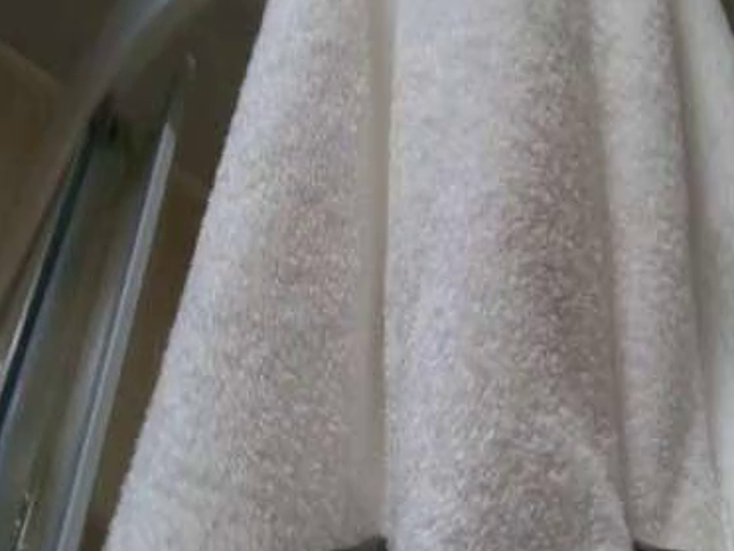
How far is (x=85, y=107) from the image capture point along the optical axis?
438 millimetres

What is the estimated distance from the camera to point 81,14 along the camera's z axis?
80.9 cm

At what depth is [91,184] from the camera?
425 millimetres

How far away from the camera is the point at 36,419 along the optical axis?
35.1 centimetres

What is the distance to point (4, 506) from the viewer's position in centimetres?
33.3

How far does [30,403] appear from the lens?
0.357 meters

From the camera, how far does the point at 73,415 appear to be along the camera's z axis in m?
0.346

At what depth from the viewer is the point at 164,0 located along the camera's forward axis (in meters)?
0.393

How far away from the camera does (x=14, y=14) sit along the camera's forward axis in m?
0.833
